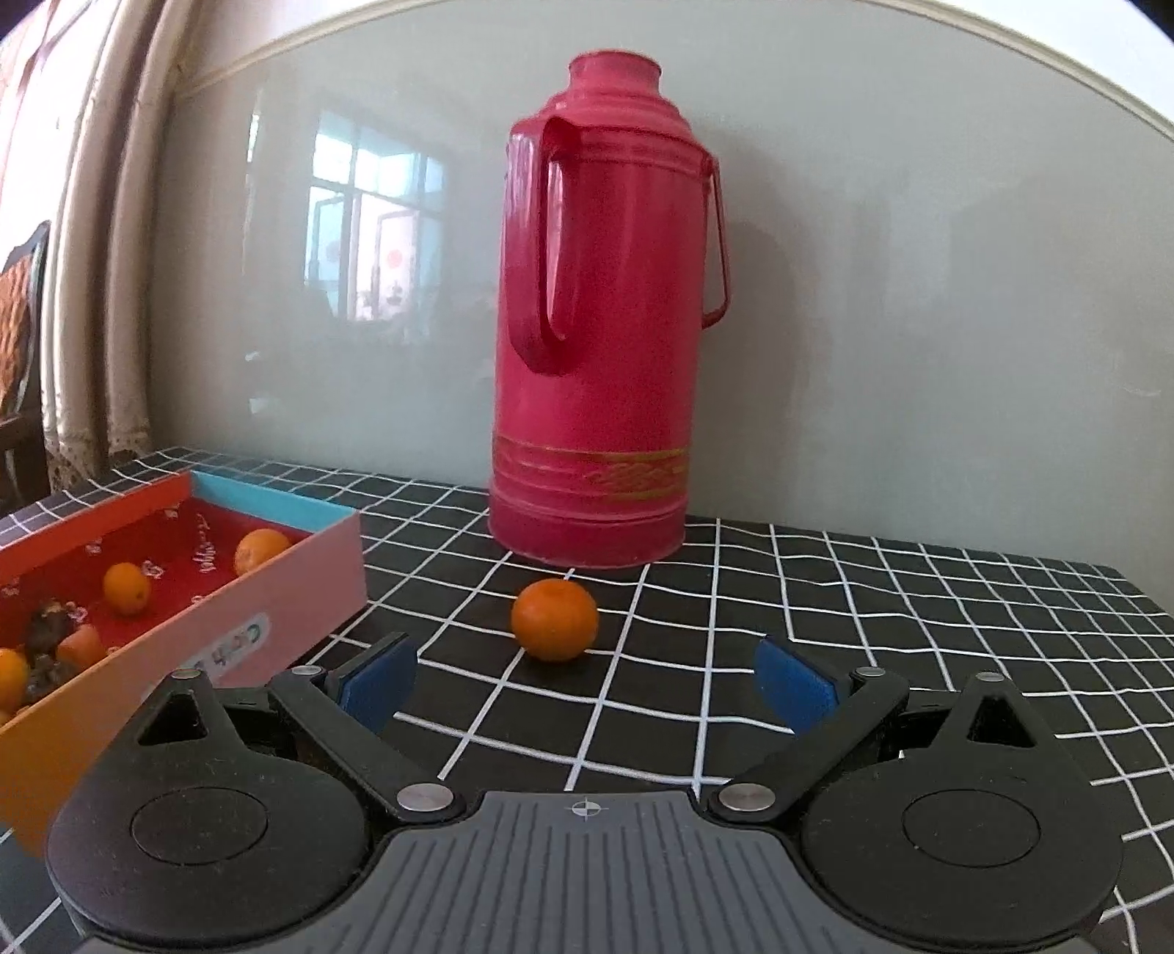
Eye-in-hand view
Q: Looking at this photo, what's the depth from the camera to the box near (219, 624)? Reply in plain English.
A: Its depth is about 18.4 cm.
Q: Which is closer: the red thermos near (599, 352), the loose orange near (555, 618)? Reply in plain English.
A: Looks like the loose orange.
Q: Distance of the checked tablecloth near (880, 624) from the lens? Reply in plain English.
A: Around 30.0 cm.
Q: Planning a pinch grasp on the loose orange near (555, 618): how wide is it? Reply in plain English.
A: Something like 4.2 cm.
